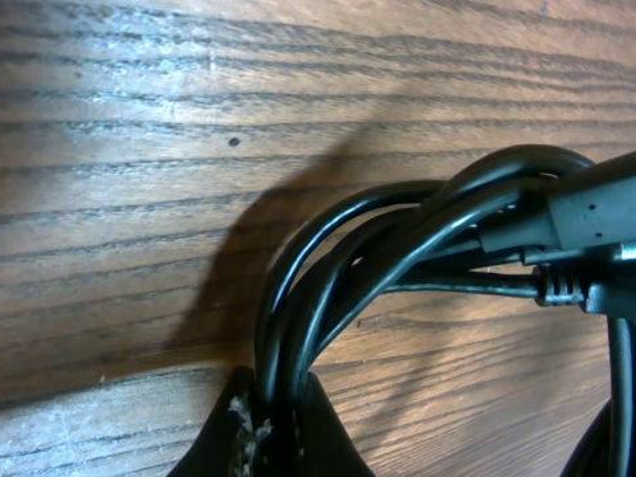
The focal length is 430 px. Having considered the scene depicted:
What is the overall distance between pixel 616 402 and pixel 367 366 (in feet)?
0.21

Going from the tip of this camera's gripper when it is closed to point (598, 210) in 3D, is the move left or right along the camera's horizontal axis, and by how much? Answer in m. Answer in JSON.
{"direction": "right", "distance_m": 0.059}

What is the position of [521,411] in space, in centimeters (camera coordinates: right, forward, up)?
(10.1, 22.3, -8.7)

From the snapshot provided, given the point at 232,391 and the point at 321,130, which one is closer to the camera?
the point at 232,391

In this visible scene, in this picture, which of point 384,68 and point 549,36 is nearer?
point 384,68

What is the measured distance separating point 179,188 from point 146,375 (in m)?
0.04

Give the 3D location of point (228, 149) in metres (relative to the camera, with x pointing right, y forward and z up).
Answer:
(-0.019, 0.090, 0.019)

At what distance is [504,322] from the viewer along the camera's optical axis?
18.4 centimetres

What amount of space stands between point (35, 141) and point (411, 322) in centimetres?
11.9

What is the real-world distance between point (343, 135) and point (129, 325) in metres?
0.07

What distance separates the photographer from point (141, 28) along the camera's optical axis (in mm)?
73

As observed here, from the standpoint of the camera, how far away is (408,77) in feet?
0.38

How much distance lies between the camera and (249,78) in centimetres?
8.8

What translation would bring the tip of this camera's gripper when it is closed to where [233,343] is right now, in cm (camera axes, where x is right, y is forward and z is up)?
(-1.2, 1.0, 0.8)

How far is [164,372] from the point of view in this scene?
95mm

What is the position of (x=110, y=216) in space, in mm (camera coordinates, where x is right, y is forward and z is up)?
(-40, 79, 4)

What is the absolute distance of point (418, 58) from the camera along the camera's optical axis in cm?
11.5

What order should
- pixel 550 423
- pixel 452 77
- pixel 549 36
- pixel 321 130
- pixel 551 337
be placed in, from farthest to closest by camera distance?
pixel 550 423 → pixel 551 337 → pixel 549 36 → pixel 452 77 → pixel 321 130

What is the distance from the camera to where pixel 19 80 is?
0.07m

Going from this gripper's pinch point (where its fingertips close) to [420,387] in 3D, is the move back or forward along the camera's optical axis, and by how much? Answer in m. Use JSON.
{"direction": "forward", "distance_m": 0.066}

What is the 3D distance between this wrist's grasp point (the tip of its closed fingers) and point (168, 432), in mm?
31

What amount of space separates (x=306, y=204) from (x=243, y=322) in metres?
0.03

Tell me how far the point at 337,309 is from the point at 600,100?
6.30 inches

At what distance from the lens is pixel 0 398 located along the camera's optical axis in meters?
0.08

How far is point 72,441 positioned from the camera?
8.6 centimetres

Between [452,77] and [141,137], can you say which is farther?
[452,77]

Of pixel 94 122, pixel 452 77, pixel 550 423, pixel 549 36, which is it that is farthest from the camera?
pixel 550 423
